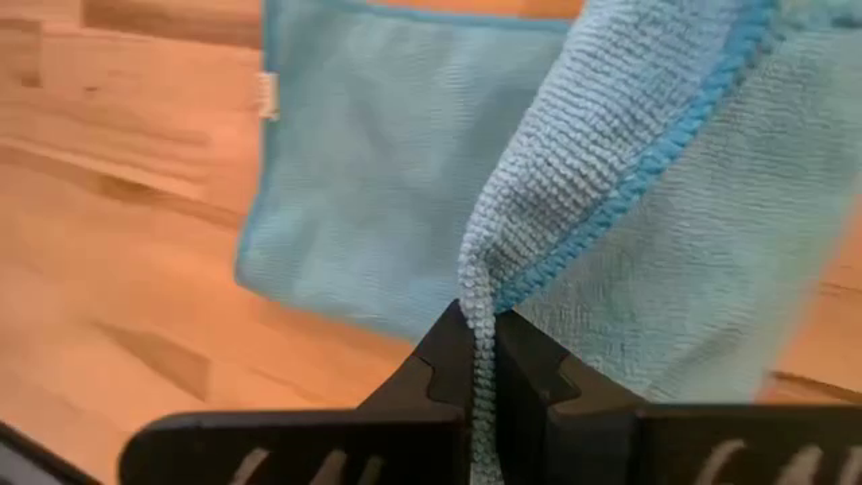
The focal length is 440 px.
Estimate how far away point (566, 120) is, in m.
0.10
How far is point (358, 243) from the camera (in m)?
0.22
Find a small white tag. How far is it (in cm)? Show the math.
Position in the image: (267, 103)
Opposite edges: (269, 73), (269, 119)
Apparent size = 119 - 73 = 46 px
True size ≈ 2.3 cm
Distance from the camera = focal length × true size / apparent size = 440 × 2.3 / 46 = 22.0 cm
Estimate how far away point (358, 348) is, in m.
0.23
